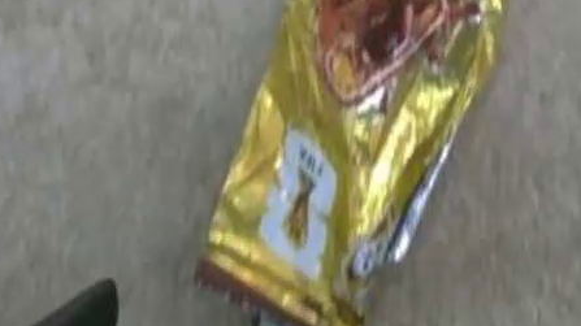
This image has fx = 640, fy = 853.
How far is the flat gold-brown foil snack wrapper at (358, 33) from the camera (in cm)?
19.6
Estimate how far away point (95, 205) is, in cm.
19.1
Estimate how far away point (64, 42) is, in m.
0.20
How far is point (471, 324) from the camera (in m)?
0.19
